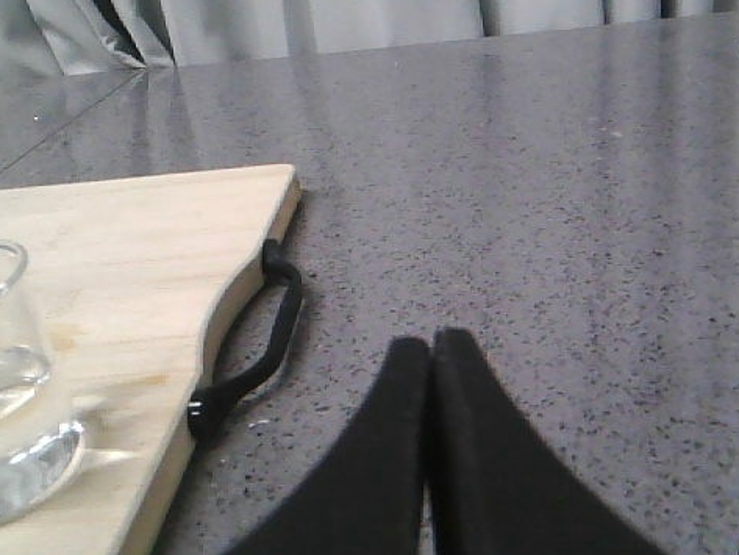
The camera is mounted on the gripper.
### do i go right to grab the black handle near 211,401?
No.

### Before grasping, in my camera's picture, do I need to go up or down to point straight at the black handle near 211,401?
down

### At what distance from the camera does the black handle near 211,401 appear? Answer in cm.
23.9

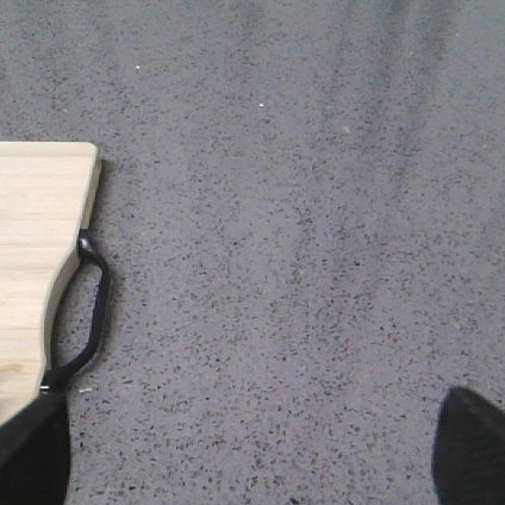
### do i go right to grab the black handle near 57,378?
No.

### At what distance from the camera does the black handle near 57,378 appear? Answer in cm.
27.9

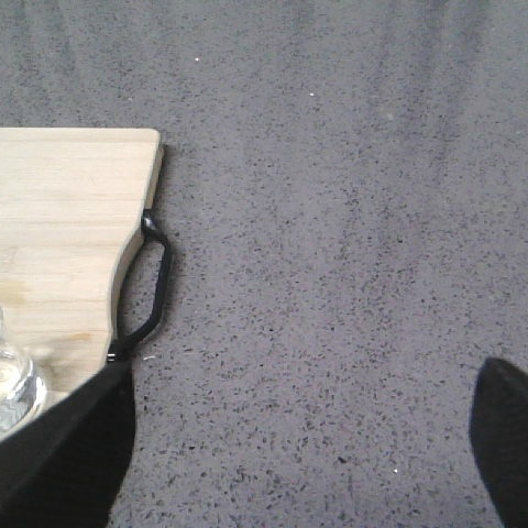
### do i go right to grab the black handle?
No.

### At what distance from the camera does the black handle appear? Answer in cm.
27.9

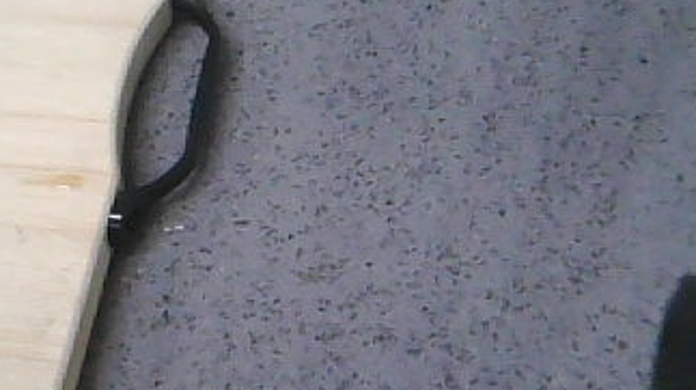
### do i go right to grab the black handle?
No.

### At what distance from the camera does the black handle appear? Answer in cm.
31.5

